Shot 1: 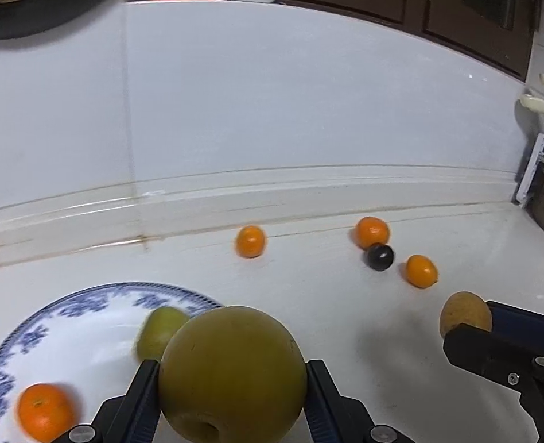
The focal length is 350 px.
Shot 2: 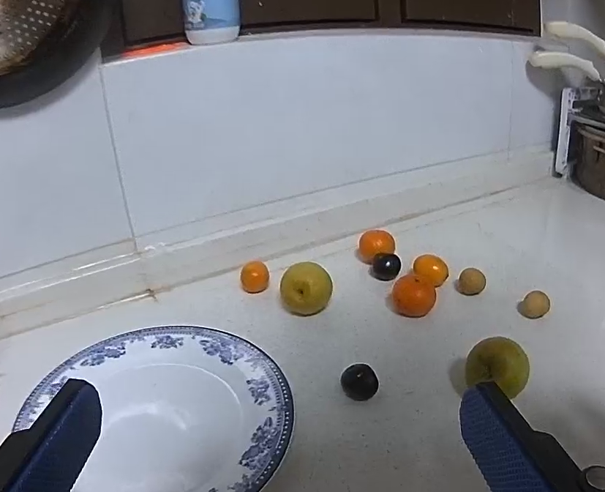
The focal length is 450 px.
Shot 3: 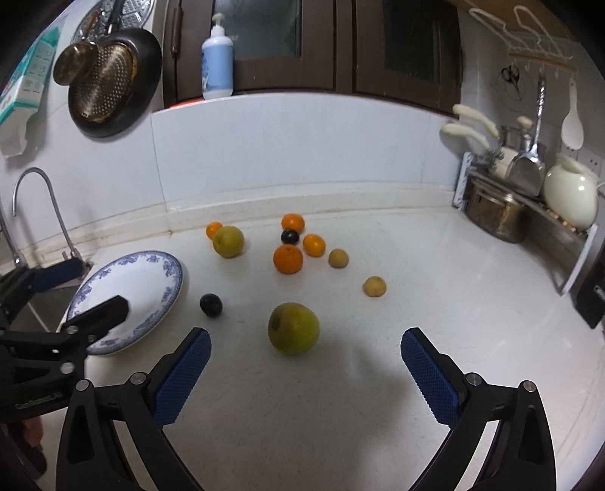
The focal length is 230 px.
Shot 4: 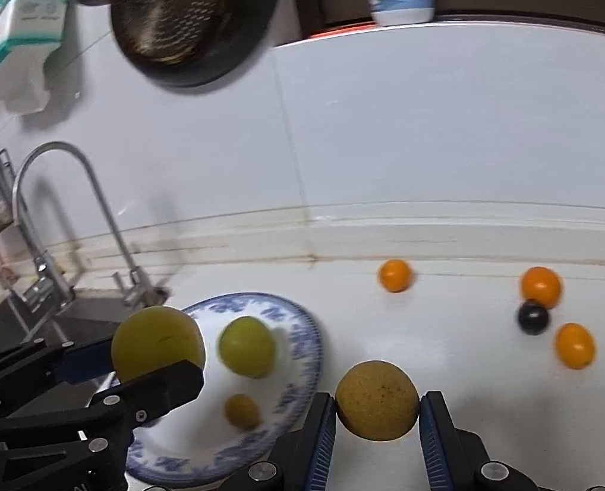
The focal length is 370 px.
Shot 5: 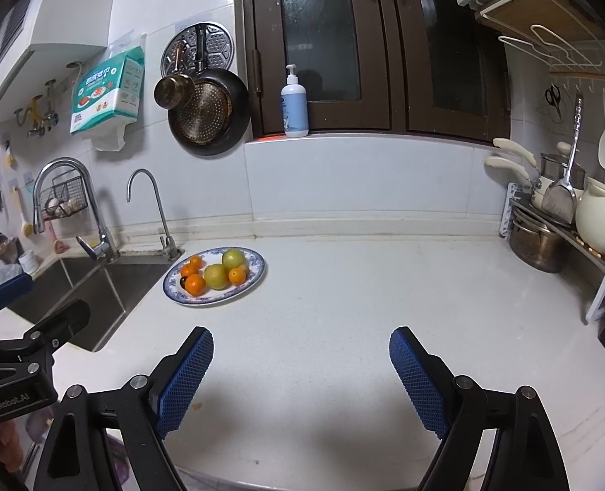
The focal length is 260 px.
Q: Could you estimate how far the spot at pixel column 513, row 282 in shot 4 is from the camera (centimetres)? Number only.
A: 31.4
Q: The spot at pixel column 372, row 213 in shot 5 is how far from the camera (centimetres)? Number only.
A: 63.0
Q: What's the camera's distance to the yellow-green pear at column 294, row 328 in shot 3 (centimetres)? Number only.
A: 19.7
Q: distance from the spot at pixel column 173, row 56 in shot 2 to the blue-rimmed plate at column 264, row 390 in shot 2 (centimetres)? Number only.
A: 32.1
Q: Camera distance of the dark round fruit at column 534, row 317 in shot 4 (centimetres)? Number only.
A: 24.3
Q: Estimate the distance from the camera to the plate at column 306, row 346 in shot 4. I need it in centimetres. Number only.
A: 29.6
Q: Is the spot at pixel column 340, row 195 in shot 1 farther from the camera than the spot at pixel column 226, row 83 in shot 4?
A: Yes
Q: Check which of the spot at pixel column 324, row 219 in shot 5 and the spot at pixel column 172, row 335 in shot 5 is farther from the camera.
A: spot at pixel column 324, row 219 in shot 5
